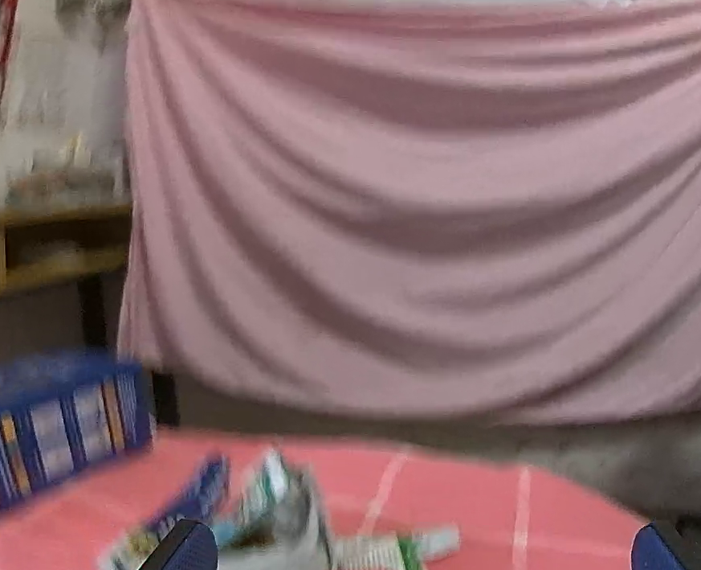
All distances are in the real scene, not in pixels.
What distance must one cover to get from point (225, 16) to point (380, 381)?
3.230ft

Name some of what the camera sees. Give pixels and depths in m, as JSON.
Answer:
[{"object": "blue carton", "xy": [40, 439], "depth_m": 0.279}]

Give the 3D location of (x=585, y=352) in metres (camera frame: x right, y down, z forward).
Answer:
(0.488, 0.129, 0.942)

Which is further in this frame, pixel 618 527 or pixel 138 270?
pixel 138 270

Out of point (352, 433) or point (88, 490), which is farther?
point (352, 433)

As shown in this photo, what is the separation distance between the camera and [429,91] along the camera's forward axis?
39.51 inches

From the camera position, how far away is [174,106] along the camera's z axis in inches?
45.02

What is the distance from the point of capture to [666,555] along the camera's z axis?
0.074 metres

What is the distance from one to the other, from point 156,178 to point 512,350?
0.936 m

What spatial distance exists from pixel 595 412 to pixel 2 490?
41.95 inches

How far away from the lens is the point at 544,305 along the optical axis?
3.204 ft

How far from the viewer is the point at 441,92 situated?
3.271 feet

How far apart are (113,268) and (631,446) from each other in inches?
52.50

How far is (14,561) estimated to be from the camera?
0.208 meters

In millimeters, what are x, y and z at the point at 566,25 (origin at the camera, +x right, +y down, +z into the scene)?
(434, -590, 900)

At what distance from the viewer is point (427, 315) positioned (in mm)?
1040

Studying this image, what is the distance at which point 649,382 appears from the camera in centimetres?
92.0

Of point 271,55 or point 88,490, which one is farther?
point 271,55
